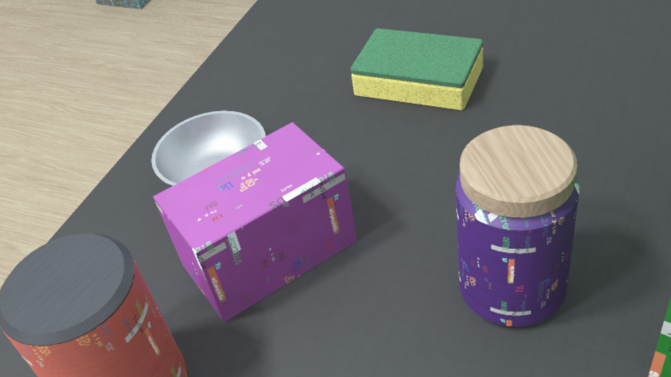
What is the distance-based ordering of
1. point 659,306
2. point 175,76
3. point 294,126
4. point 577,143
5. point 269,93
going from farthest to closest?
1. point 175,76
2. point 269,93
3. point 577,143
4. point 294,126
5. point 659,306

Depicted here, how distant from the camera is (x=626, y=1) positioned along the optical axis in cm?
69.1

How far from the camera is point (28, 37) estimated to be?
2263mm

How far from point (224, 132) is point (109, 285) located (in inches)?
9.96

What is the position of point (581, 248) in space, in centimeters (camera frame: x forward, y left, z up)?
(49.3, -16.2, -4.0)

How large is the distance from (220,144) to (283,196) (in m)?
0.166

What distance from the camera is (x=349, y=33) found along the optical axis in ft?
2.353

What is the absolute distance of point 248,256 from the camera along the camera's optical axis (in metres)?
0.468

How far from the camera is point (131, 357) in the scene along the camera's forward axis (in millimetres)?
393

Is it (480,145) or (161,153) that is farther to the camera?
(161,153)

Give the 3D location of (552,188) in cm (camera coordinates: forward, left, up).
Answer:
(38.2, -11.1, 0.0)

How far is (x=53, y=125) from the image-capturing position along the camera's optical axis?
6.282 feet

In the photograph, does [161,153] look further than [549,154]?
Yes

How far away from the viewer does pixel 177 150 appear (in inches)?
23.68

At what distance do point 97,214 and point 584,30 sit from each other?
0.448 m

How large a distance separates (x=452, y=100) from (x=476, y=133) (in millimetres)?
37

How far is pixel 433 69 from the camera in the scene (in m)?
0.608

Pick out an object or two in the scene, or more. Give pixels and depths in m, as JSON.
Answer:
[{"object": "bowl", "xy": [202, 143], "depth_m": 0.611}, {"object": "sponge", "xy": [418, 68], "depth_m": 0.612}, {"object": "jar", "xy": [515, 223], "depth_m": 0.391}, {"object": "can", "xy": [91, 325], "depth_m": 0.365}]
